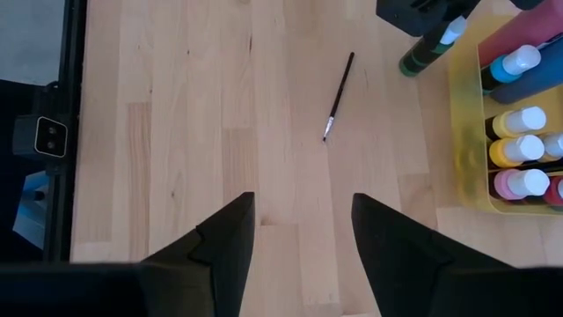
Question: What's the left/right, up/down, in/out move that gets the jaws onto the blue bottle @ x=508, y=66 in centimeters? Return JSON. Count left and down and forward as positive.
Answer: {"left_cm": -25.5, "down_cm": -3.8, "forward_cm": 25.1}

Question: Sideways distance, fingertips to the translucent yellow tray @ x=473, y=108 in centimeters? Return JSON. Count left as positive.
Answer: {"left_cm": -23.3}

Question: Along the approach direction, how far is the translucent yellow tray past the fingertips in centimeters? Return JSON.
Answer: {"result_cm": 26.1}

